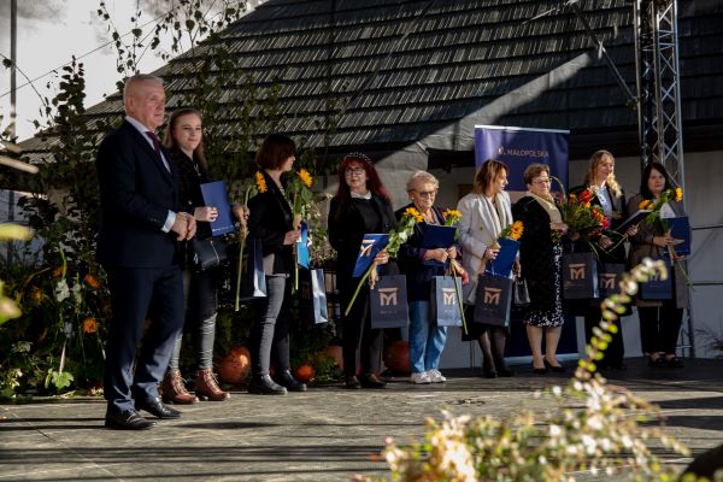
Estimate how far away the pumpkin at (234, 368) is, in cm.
1312.4
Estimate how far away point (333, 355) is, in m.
14.642
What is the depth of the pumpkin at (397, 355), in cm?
1542.4
